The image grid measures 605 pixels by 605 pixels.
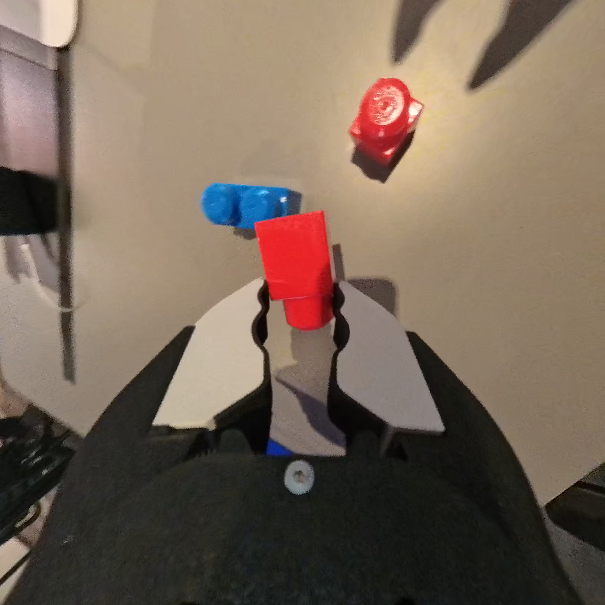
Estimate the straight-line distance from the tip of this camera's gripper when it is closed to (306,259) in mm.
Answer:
30

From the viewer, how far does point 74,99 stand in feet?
0.83

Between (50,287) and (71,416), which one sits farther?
(71,416)

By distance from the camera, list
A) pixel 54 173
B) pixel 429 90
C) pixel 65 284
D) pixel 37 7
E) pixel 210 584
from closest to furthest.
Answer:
pixel 210 584 < pixel 429 90 < pixel 37 7 < pixel 54 173 < pixel 65 284

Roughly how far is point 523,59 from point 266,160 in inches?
7.03

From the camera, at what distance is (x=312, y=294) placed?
0.12 metres

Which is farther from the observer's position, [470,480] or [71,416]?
[71,416]

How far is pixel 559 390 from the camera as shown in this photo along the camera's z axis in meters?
0.20

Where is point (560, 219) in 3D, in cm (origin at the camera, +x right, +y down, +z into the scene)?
(17.4, -5.6, 17.1)

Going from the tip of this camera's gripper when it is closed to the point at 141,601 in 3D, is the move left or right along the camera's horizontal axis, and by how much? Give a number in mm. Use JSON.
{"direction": "left", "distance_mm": 22}

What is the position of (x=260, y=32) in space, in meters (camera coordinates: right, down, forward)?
(-0.031, -0.202, 0.190)

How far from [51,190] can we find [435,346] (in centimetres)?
45.2

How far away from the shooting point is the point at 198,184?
0.24m

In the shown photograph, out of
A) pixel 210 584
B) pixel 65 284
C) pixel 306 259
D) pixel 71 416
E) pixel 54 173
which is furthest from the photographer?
pixel 71 416

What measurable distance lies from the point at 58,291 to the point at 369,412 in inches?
17.99

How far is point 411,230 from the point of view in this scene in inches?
7.89

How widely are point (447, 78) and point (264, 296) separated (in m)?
0.19

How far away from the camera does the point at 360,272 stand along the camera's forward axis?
0.22m

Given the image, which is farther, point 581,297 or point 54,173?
point 54,173

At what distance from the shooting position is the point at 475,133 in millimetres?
171

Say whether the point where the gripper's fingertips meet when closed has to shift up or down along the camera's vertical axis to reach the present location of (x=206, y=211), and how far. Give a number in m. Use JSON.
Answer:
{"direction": "up", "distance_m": 0.057}

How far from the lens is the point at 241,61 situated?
0.20 meters

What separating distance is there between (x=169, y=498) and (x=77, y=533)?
1.6cm

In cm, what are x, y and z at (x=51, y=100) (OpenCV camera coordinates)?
(-25.8, -20.8, 26.1)

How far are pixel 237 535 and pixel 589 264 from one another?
0.25 m

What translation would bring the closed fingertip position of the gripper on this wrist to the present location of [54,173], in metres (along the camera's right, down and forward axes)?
(-0.281, -0.137, 0.145)

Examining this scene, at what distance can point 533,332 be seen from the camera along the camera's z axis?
196 millimetres
